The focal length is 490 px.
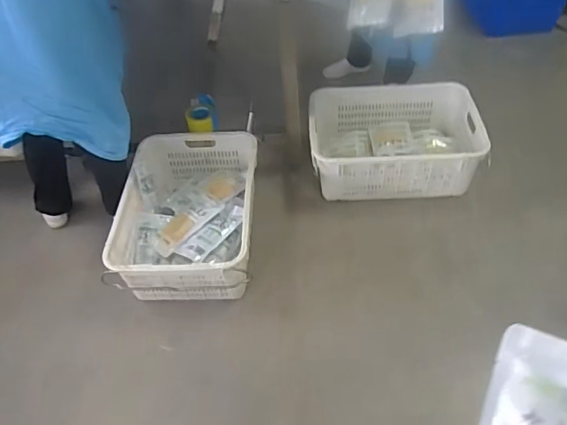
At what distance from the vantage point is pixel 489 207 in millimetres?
1850

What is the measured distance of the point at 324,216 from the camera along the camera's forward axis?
1.809m

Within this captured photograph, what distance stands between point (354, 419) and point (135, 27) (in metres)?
1.863

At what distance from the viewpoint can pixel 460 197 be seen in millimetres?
1791

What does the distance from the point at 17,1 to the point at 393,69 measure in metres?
1.541

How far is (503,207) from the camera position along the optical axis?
6.116 ft

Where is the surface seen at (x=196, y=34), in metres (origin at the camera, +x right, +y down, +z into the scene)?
(-0.412, -0.848, 2.337)

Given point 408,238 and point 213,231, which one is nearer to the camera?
point 213,231

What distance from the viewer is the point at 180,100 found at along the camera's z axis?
2.388 meters

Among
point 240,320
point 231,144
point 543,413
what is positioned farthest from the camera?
point 231,144

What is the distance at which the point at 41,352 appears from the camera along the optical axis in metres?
1.464

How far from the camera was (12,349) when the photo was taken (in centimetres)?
147.3

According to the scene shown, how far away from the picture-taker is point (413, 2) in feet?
4.926

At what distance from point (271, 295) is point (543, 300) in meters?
0.881

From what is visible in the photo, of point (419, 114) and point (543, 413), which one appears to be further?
point (419, 114)

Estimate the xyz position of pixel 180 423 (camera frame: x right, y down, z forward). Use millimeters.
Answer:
(-262, 537, 1252)

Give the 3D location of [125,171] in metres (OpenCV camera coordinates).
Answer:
(-0.557, -0.146, 1.733)

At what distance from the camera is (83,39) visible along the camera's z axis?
1355 millimetres

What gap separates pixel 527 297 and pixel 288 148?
0.971 metres

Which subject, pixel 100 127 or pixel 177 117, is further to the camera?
pixel 177 117

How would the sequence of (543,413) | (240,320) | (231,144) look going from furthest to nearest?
(231,144), (240,320), (543,413)

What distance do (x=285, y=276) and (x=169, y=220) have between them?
0.431 m

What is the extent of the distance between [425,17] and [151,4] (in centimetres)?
129.5
